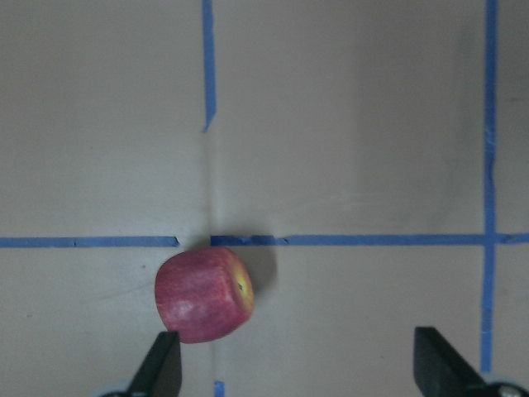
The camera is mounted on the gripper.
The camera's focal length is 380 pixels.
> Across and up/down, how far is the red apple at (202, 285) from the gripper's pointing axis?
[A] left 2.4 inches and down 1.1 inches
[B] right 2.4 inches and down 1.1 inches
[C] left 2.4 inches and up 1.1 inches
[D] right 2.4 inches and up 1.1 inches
A
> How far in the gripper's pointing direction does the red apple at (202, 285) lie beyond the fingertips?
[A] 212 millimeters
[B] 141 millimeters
B
